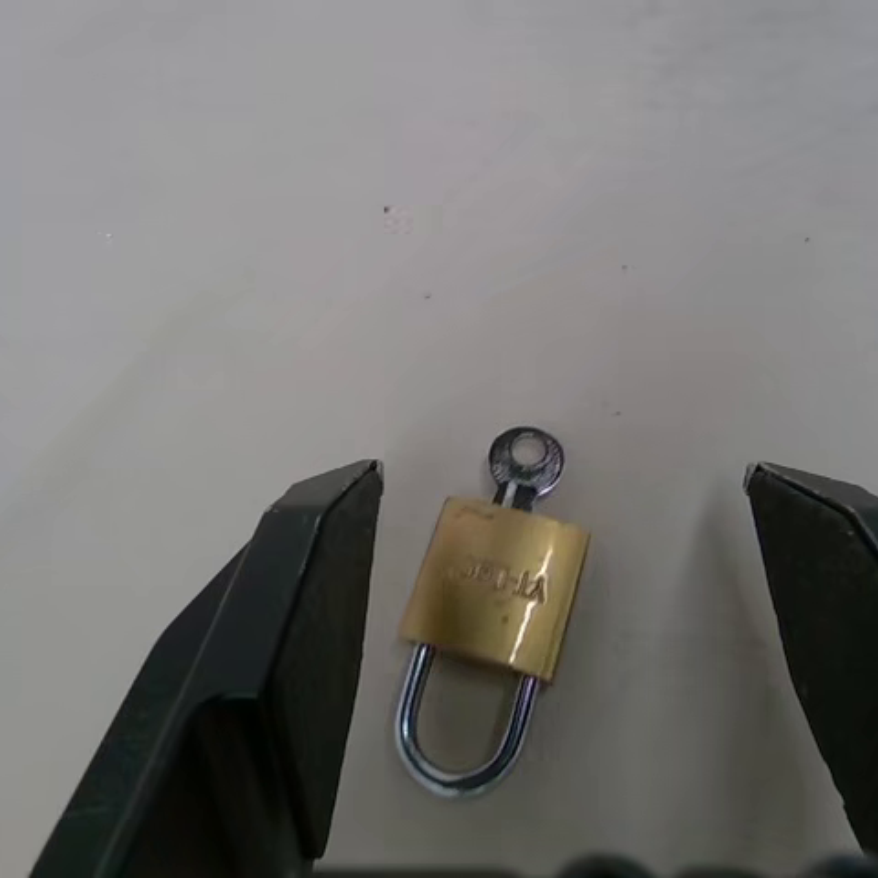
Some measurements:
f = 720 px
The width of the padlock @ x=491, y=602 is 2.2cm.
Physically, the padlock @ x=491, y=602 is about 5.4cm in length.
The range from the camera to the padlock @ x=491, y=602 is 9.7cm.
